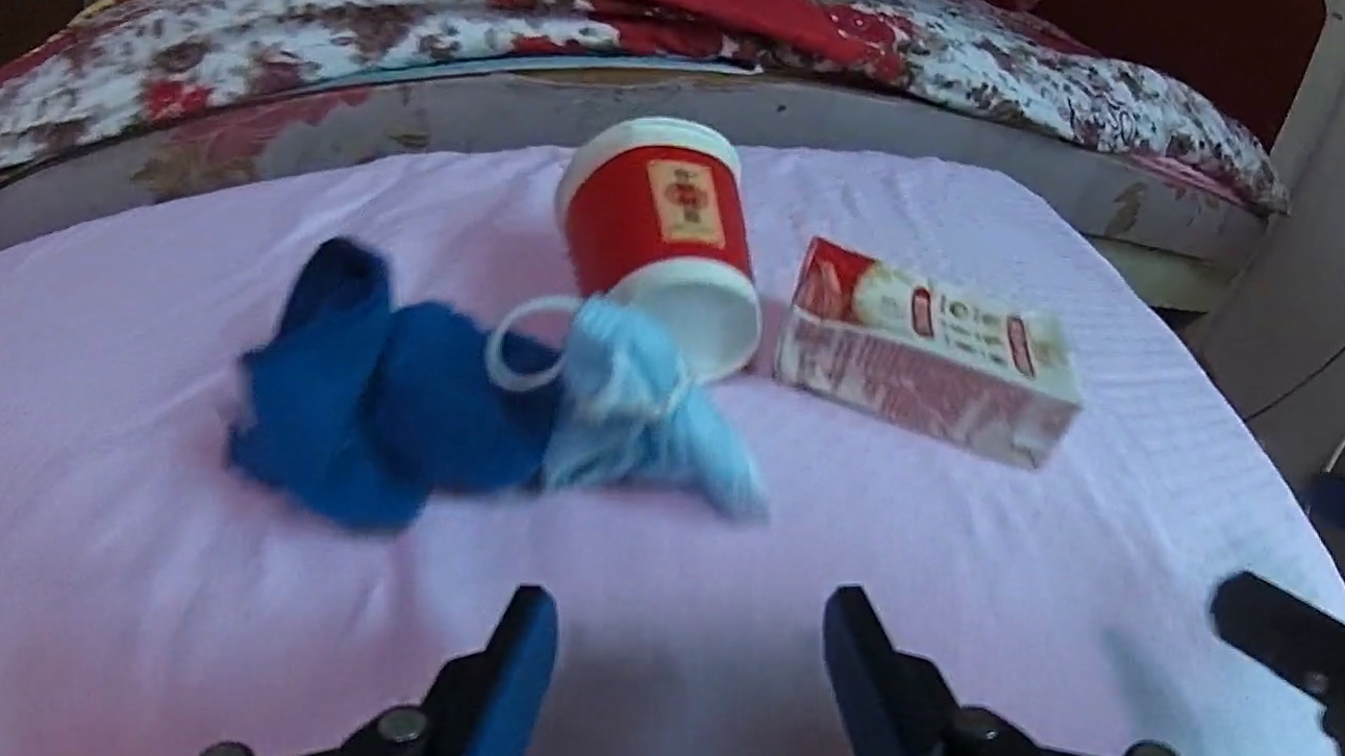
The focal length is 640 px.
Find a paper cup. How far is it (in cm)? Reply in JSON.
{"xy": [648, 202], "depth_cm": 19.1}
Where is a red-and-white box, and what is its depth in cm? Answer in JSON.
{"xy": [961, 367], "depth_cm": 19.4}
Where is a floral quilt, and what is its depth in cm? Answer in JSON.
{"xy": [388, 5], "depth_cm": 30.0}
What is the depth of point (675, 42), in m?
0.363
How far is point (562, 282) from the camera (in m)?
0.245
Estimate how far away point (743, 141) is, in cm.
40.6
